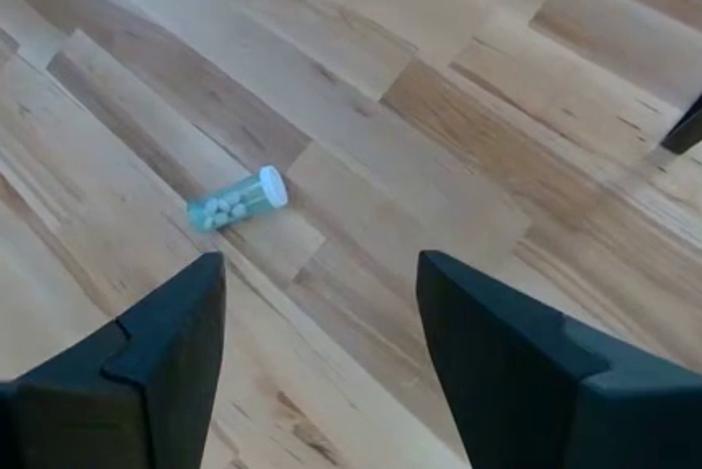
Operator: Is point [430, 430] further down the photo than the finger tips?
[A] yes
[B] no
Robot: A
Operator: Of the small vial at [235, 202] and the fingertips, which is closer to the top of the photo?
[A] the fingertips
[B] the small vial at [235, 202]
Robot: B
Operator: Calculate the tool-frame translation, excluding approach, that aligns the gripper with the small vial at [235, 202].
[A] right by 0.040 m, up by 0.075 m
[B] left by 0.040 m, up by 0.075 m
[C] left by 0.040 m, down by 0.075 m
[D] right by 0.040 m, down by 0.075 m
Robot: C
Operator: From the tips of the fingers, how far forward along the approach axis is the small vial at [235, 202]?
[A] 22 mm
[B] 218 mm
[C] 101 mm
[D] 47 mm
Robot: B
